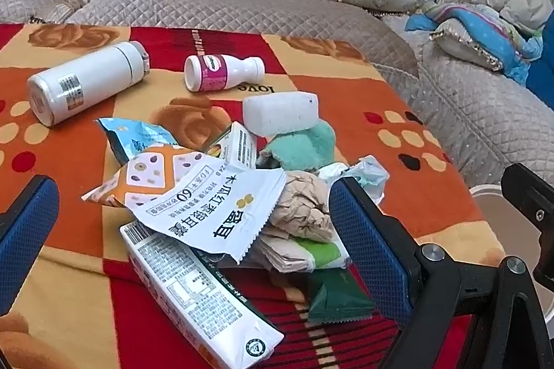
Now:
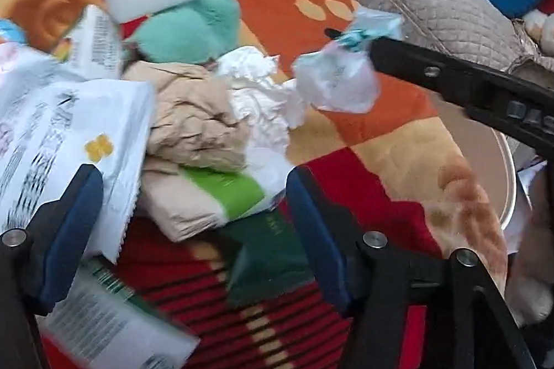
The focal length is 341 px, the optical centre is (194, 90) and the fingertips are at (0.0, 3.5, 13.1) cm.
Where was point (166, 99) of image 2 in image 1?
[289, 190]
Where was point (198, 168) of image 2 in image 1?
[301, 238]
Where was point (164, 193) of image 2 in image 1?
[278, 245]
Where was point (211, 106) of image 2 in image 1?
[315, 199]
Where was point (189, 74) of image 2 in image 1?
[303, 179]
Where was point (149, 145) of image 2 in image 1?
[272, 217]
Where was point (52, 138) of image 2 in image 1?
[216, 198]
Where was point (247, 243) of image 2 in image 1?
[326, 283]
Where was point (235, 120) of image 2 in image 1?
[329, 210]
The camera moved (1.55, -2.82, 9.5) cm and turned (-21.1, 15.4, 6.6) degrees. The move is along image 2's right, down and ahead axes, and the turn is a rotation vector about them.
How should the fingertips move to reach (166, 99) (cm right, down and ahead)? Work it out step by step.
In image 1: (289, 190)
Lens distortion: too large to triangulate
Estimated depth ≈ 14.1 cm
Right of the camera = (x - centre x) × depth / focal length = (166 - 194) × 14.1 / 341 = -1.2 cm
Down from the camera = (y - centre y) × depth / focal length = (99 - 90) × 14.1 / 341 = 0.4 cm
Offset = (right, down, depth) - fingertips = (-1.2, 0.4, 14.1) - (0.0, 3.5, 13.1) = (-1.2, -3.1, 1.0) cm
Is that point where the fingertips would close? no
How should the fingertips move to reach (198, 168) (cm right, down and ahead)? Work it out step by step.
In image 1: (301, 238)
Lens distortion: too large to triangulate
Estimated depth ≈ 15.6 cm
Right of the camera = (x - centre x) × depth / focal length = (198 - 194) × 15.6 / 341 = 0.2 cm
Down from the camera = (y - centre y) × depth / focal length = (168 - 90) × 15.6 / 341 = 3.6 cm
Offset = (right, down, depth) - fingertips = (0.2, 3.6, 15.6) - (0.0, 3.5, 13.1) = (0.2, 0.1, 2.5) cm
Is that point where the fingertips would close? no
